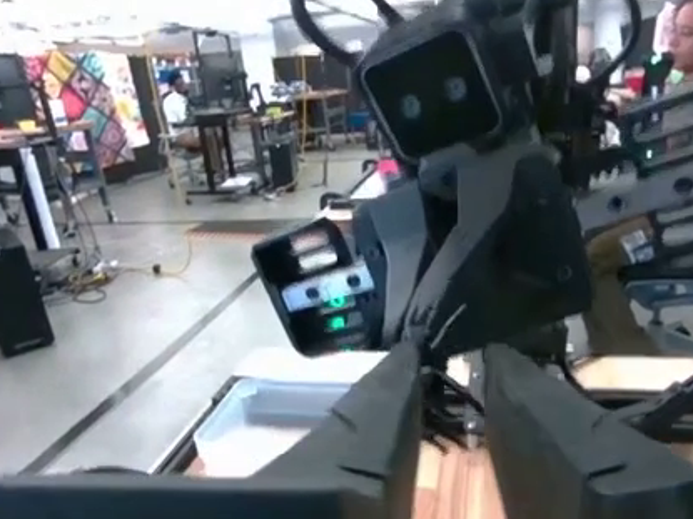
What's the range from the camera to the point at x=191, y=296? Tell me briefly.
The camera is 3.6 meters from the point at x=191, y=296.
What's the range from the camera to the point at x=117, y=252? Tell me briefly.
The camera is 4.7 meters from the point at x=117, y=252.
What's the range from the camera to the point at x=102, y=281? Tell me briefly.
The camera is 4.0 meters from the point at x=102, y=281.
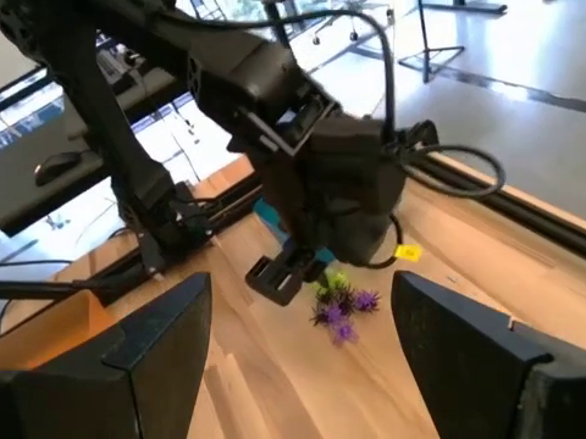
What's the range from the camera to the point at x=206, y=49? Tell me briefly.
The camera is 0.3 meters from the point at x=206, y=49.
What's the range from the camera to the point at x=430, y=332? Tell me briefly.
The camera is 0.1 meters from the point at x=430, y=332.
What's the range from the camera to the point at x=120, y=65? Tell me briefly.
The camera is 1.0 meters from the point at x=120, y=65.
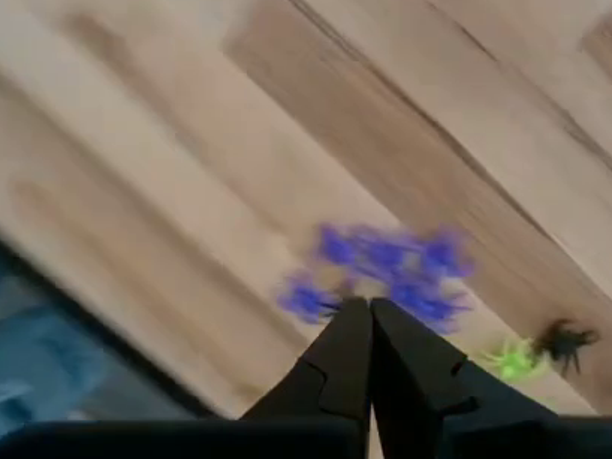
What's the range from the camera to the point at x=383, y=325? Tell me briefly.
The camera is 0.1 meters from the point at x=383, y=325.
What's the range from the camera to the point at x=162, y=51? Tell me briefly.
The camera is 0.2 meters from the point at x=162, y=51.
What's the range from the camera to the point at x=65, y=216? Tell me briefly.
The camera is 0.3 meters from the point at x=65, y=216.
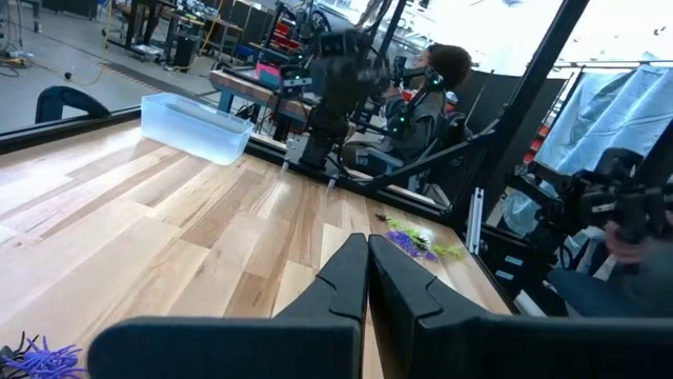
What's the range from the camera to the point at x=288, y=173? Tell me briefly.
The camera is 0.7 meters from the point at x=288, y=173.
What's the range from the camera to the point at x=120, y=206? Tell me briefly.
The camera is 0.4 meters from the point at x=120, y=206.
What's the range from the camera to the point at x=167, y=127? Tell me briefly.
The camera is 0.6 meters from the point at x=167, y=127.
